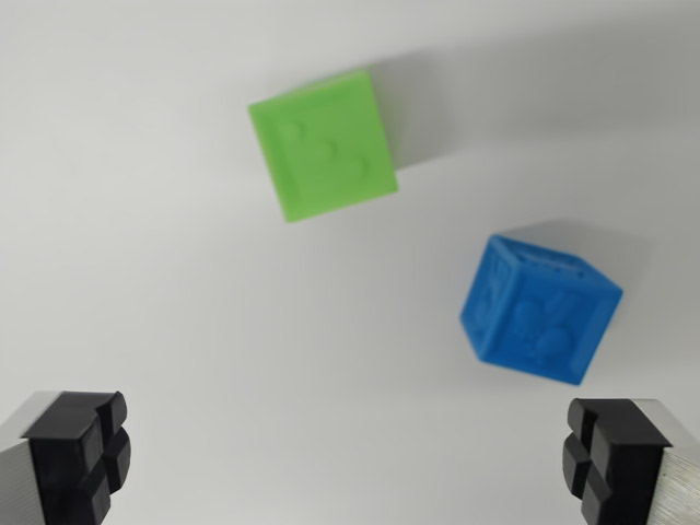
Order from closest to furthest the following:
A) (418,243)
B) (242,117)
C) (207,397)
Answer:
(242,117) → (418,243) → (207,397)

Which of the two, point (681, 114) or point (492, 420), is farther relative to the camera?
point (492, 420)

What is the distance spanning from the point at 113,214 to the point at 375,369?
0.572 feet

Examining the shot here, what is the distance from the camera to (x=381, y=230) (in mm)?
311

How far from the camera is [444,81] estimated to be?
28.8 centimetres

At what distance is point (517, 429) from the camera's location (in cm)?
35.2

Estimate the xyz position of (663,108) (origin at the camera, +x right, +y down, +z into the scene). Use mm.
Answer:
(161, -82, 293)

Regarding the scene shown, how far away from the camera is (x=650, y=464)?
3.61 inches

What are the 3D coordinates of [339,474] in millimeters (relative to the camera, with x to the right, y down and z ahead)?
(-12, 136, 360)

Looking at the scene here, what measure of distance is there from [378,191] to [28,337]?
22.9 centimetres

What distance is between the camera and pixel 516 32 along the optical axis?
11.07 inches

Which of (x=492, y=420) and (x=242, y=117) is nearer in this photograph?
(x=242, y=117)

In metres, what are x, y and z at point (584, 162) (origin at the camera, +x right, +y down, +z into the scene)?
(0.123, -0.055, 0.301)

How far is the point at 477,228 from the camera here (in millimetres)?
311

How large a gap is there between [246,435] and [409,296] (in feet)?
0.449

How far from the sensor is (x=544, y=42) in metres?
0.283

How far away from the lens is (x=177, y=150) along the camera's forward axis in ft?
0.973

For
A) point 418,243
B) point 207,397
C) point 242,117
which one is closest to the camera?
point 242,117

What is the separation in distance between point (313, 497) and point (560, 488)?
0.162 m

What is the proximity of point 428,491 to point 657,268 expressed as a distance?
0.199 meters

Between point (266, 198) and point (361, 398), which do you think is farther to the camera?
point (361, 398)

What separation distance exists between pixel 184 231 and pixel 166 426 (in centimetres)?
12.7

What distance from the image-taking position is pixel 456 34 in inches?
11.06
